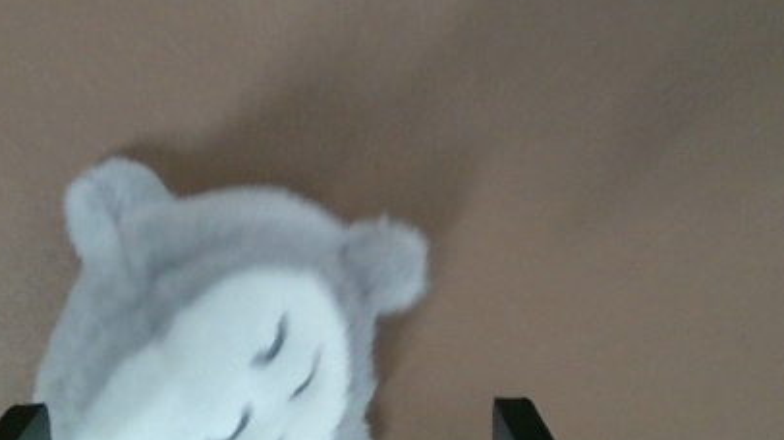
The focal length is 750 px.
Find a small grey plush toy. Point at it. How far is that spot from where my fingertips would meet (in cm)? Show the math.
Where the fingertips would meet: pixel (273, 413), depth ≈ 16.4 cm
Small grey plush toy: pixel (205, 385), depth ≈ 17.9 cm
Ahead = object depth - fingertip depth = 17.9 - 16.4 = 1.5 cm
Right of the fingertips ≈ -1.7 cm
Down from the fingertips ≈ -0.2 cm
Total distance = sqrt(ahead^2 + right^2 + down^2) = sqrt(1.5^2 + (-1.7)^2 + (-0.2)^2) = 2.3 cm
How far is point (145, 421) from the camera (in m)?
0.178
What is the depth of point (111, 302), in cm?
18.9
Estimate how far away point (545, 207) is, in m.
0.226
